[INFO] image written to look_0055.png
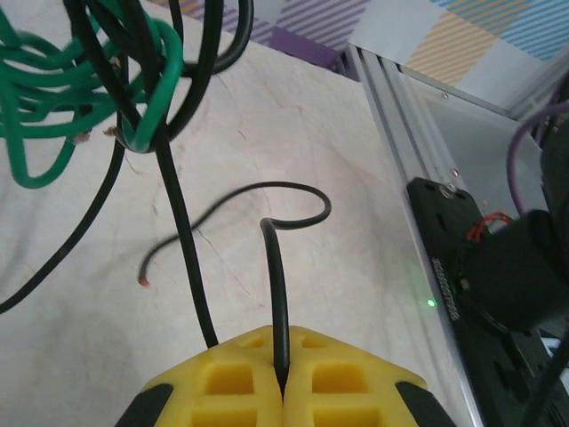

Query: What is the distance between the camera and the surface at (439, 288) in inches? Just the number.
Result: 9.3
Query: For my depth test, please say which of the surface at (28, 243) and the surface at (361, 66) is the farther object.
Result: surface at (361, 66)
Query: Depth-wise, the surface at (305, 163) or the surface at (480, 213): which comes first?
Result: surface at (305, 163)
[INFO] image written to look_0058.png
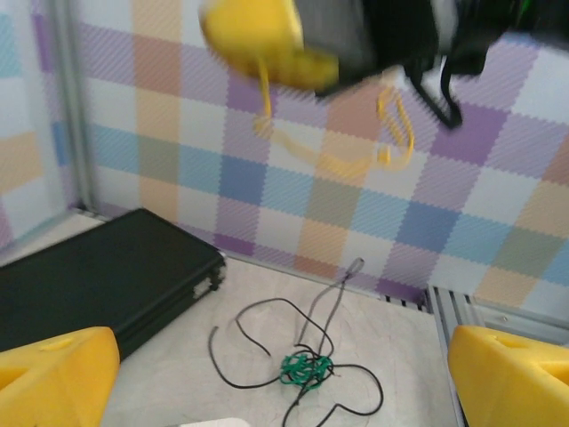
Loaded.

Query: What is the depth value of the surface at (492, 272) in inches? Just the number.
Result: 25.1
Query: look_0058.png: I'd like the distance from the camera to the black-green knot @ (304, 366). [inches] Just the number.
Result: 17.6
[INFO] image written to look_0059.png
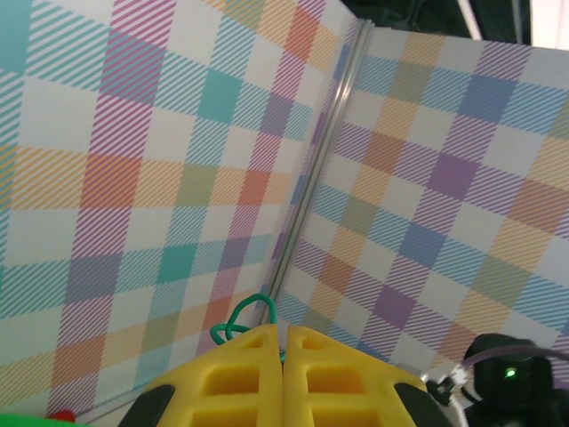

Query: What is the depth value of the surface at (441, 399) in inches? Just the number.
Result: 13.7
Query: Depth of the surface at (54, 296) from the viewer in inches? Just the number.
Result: 21.9
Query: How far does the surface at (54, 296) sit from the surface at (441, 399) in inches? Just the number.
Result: 22.3
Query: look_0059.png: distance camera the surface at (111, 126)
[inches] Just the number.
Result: 20.4
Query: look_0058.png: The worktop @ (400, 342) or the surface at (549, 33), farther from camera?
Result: worktop @ (400, 342)
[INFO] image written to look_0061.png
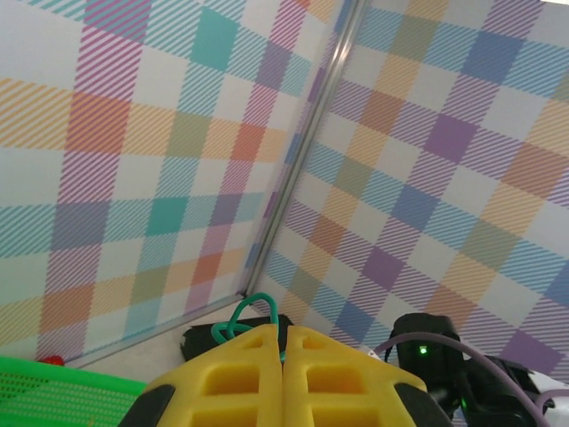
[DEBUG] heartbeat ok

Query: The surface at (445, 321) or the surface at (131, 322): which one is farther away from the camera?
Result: surface at (131, 322)
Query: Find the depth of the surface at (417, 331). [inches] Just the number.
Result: 15.9
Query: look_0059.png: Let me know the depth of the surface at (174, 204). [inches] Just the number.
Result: 26.4
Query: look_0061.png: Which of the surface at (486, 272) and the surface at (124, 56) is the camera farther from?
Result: surface at (486, 272)
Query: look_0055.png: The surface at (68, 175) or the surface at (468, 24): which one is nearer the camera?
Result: surface at (68, 175)
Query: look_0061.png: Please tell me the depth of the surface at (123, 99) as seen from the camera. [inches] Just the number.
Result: 21.1
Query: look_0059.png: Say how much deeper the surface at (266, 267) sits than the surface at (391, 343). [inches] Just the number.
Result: 5.5
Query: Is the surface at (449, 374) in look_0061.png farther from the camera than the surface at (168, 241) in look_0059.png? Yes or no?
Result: no
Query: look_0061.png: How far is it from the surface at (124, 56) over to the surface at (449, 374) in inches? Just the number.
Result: 23.4
